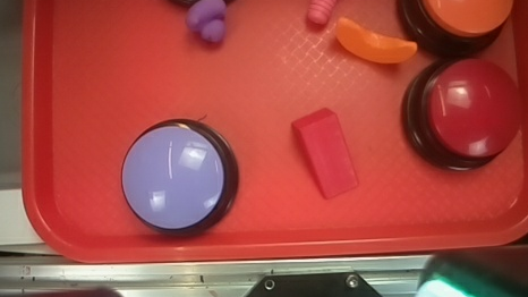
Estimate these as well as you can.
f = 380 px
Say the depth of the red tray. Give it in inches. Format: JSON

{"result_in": 11.0}

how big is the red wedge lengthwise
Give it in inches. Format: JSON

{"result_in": 2.6}

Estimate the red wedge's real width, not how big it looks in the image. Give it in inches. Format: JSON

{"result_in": 1.2}

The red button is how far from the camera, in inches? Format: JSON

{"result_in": 10.1}

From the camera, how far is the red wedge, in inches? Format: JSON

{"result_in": 10.8}

